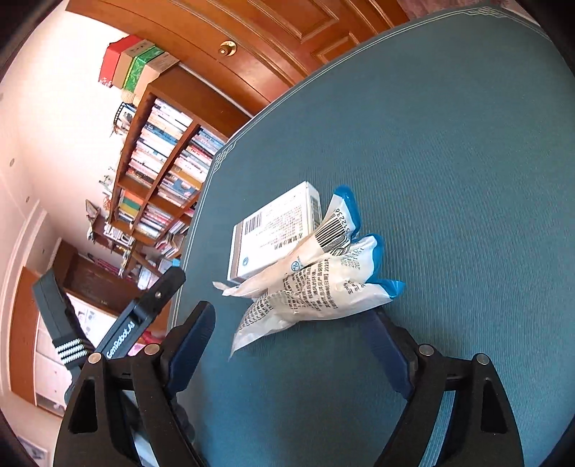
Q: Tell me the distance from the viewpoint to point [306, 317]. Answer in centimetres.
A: approximately 10.9 cm
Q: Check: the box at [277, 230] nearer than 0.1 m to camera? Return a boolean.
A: false
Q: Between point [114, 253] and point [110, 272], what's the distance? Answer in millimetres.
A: approximately 919 mm
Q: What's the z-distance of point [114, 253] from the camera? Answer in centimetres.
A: approximately 226.9 cm
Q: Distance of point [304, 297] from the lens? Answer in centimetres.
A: approximately 10.3 cm
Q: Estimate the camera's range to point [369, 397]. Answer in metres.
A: approximately 0.091 m
